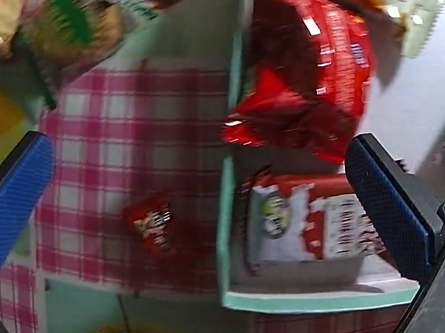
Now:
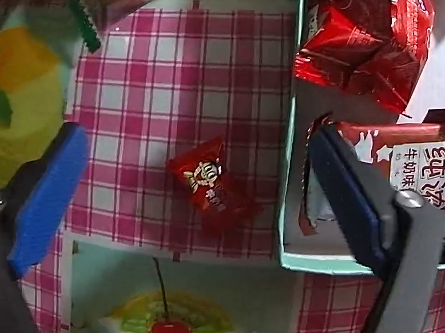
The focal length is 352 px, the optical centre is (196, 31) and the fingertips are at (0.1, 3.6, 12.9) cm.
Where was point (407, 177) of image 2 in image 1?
[344, 225]
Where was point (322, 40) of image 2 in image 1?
[254, 104]
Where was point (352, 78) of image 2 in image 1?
[287, 135]
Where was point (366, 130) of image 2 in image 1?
[300, 184]
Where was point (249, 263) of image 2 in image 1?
[201, 300]
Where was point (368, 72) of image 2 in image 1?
[303, 128]
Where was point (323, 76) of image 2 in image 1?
[256, 135]
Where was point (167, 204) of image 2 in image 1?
[125, 247]
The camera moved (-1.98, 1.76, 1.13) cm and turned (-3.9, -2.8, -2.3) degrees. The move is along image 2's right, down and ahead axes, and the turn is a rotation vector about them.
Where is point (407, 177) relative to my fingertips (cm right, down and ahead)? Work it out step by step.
Same point in image 1: (344, 225)
Lens distortion: too large to triangulate
Depth by eye ≈ 11.6 cm
Right of the camera ≈ 8.7 cm
Down from the camera ≈ 6.0 cm
From the fingertips = (right, down, depth) − fingertips = (8.7, 6.0, 11.6) − (0.1, 3.6, 12.9) = (8.6, 2.4, -1.3) cm
Would the fingertips close on that exact spot? no
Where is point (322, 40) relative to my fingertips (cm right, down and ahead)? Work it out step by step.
Same point in image 1: (254, 104)
Lens distortion: too large to triangulate
Depth by eye ≈ 12.8 cm
Right of the camera ≈ 4.8 cm
Down from the camera ≈ 0.4 cm
From the fingertips = (right, down, depth) − fingertips = (4.8, 0.4, 12.8) − (0.1, 3.6, 12.9) = (4.7, -3.2, -0.1) cm
Would the fingertips close on that exact spot? no
